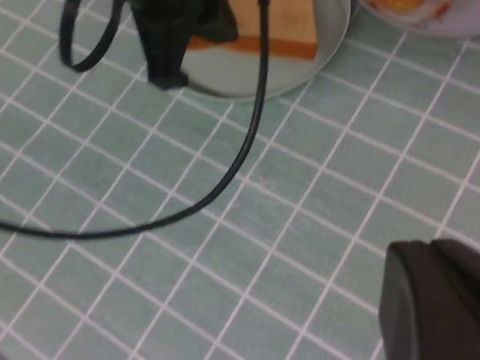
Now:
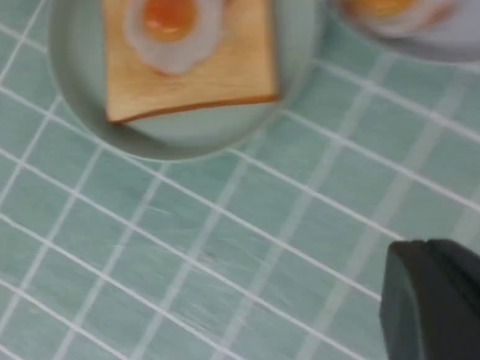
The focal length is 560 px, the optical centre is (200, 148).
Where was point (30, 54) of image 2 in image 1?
[128, 37]
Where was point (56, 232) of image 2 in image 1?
[134, 159]
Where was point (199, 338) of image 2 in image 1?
[251, 241]
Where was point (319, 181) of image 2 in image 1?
[353, 122]
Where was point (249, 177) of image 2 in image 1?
[296, 120]
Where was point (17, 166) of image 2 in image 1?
[108, 113]
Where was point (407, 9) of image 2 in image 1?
[416, 4]
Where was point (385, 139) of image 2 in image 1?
[404, 93]
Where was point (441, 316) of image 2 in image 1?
on the gripper
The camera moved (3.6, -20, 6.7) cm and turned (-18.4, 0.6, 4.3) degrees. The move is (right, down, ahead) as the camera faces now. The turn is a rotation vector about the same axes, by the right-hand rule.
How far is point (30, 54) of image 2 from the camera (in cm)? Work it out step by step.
In image 1: (128, 37)
Lens distortion: small
Without the rotation = (128, 37) rotated by (18.4, -0.6, -4.3) degrees = (96, -163)
Parallax in y = -163 - 54 = -217 px
Pixels from centre = -163 - 148 = -311 px
Depth = (focal length * move down - pixels from centre * move ahead) / parallax = (560 * (-20) - (-311) * 6.7) / (-217) = (-11200 - (-2083.7)) / (-217) = -9116.3 / (-217) = 42.0 cm
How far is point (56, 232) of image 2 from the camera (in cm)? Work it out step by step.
In image 1: (134, 159)
Lens distortion: small
Without the rotation = (134, 159) rotated by (18.4, -0.6, -4.3) degrees = (119, -21)
Parallax in y = -21 - 232 = -253 px
Pixels from centre = -21 - 148 = -169 px
Depth = (focal length * move down - pixels from centre * move ahead) / parallax = (560 * (-20) - (-169) * 6.7) / (-253) = (-11200 - (-1132.3)) / (-253) = -10067.7 / (-253) = 39.8 cm
